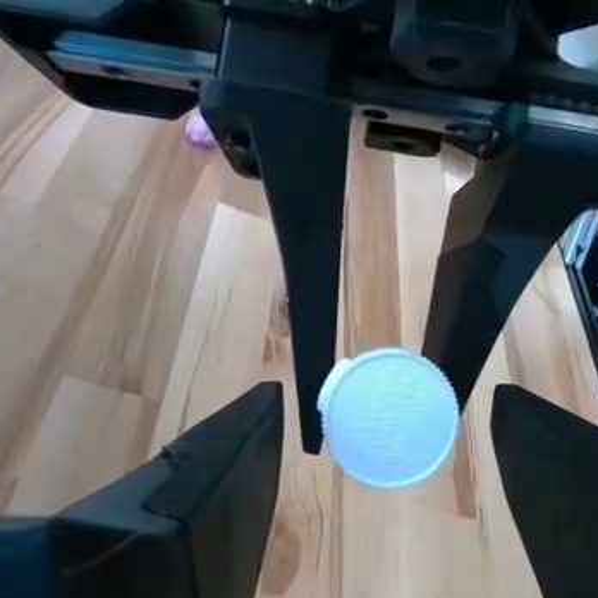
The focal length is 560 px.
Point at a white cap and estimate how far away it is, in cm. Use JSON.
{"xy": [387, 402], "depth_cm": 10.2}
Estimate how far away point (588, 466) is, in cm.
7.3
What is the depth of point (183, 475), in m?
0.067
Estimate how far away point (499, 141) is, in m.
0.127
